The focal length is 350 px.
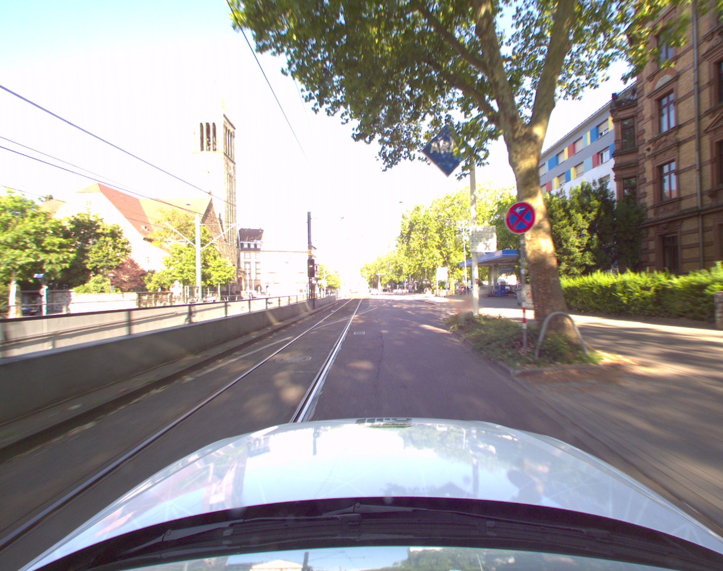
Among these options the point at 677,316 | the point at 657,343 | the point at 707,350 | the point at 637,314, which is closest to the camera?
the point at 707,350

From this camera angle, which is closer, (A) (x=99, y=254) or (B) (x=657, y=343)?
(B) (x=657, y=343)

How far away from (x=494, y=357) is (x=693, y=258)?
52.9 ft

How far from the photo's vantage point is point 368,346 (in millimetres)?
9487

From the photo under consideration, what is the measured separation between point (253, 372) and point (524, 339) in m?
5.40

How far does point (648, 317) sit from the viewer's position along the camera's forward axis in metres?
11.7

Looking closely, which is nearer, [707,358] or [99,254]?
[707,358]

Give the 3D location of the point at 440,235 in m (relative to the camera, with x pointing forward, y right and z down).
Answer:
(67.18, 15.68, -9.59)

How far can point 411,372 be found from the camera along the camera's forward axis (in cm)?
649

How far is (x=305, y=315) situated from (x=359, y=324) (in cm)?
502

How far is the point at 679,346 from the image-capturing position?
23.1ft

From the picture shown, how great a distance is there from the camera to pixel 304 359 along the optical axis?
7.85 metres

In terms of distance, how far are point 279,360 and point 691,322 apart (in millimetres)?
12149

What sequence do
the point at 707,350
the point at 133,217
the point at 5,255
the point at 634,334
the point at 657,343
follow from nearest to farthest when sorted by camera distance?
the point at 707,350 → the point at 657,343 → the point at 634,334 → the point at 5,255 → the point at 133,217

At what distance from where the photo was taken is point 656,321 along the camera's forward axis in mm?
11366

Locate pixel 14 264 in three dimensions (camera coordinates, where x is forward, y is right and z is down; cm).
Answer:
(2081, -1971, -119)

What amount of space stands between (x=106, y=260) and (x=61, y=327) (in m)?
34.8

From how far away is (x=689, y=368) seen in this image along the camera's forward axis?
528cm

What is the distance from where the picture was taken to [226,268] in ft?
169

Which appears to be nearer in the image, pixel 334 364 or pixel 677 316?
pixel 334 364

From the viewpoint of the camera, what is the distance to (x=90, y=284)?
126ft

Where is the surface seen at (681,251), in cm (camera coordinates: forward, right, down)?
(1632, 1582, -165)

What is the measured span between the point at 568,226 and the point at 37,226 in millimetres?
29633
